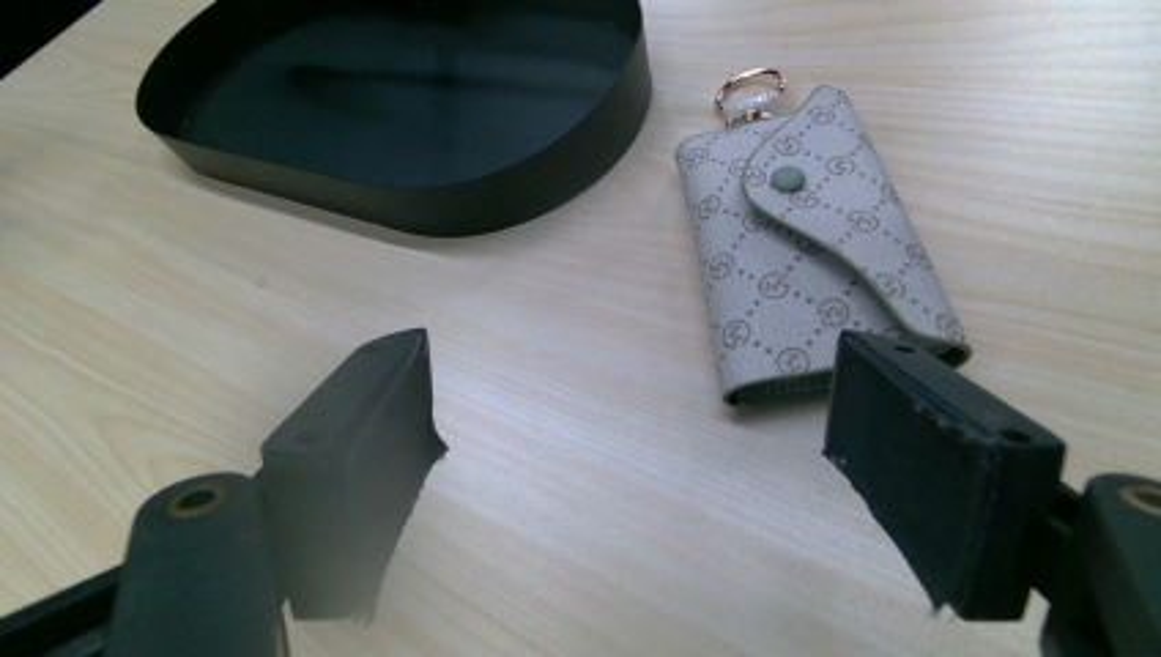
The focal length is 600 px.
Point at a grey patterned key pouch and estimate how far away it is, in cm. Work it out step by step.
Position in the image: (817, 266)
Endpoints: (699, 248), (903, 207)
Size in pixels = sqrt((903 - 699)^2 + (248 - 207)^2) = 208 px
Actual size: about 6.0 cm
Distance from the camera = focal length * actual size / size in pixels = 600 * 6.0 / 208 = 17.3 cm
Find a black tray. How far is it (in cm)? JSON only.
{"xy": [428, 116], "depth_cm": 29.1}
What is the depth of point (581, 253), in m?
0.23
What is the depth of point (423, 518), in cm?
18.6
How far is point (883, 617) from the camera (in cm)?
14.4
